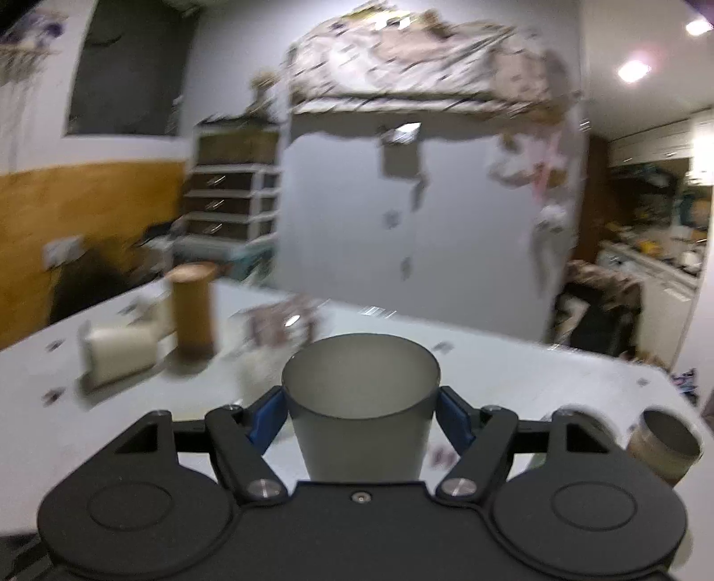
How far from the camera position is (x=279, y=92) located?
1118 millimetres

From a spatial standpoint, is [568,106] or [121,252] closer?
[568,106]

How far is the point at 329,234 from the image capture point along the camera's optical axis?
1.26 metres

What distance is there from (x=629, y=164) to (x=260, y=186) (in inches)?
115.45

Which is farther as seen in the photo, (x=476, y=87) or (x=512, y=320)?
(x=512, y=320)

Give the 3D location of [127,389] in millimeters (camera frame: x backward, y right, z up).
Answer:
(-331, -294, -99)

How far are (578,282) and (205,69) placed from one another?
6.260ft

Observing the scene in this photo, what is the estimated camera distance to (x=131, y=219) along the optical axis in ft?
3.58

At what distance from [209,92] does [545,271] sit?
64.49 inches

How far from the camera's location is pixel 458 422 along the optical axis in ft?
0.35

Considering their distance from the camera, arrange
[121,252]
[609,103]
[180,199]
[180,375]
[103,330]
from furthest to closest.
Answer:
[609,103], [180,199], [121,252], [180,375], [103,330]

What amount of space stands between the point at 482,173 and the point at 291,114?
769 millimetres

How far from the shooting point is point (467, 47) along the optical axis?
857 millimetres

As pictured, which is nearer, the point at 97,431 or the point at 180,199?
the point at 97,431

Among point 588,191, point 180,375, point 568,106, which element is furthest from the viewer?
point 588,191

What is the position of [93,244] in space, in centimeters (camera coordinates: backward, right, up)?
(-91.8, -100.4, 24.4)

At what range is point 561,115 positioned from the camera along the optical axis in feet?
2.78

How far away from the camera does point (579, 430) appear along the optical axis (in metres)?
0.07

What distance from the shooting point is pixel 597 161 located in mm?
2408

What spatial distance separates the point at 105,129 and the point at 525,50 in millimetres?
1604

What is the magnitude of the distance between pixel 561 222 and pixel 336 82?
3.100 feet

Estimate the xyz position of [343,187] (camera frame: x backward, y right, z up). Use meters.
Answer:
(-1.186, -0.075, 0.459)

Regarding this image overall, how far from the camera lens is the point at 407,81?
95.3 cm
